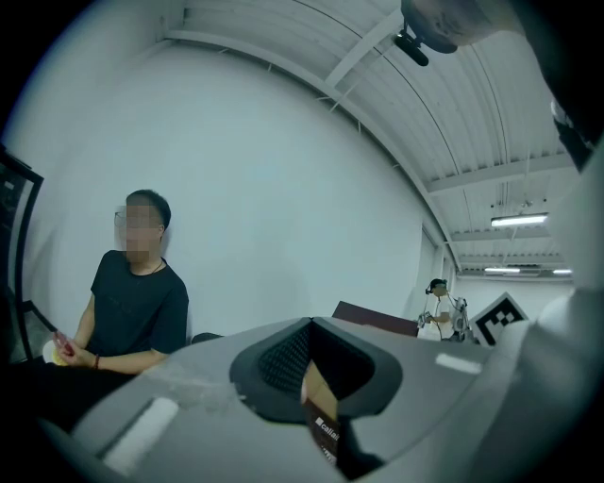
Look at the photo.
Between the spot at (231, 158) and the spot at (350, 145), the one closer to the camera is the spot at (231, 158).
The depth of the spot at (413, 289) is 161.9 cm.
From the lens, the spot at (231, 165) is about 67.5 cm away.
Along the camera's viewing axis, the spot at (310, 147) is 93.3 cm out.
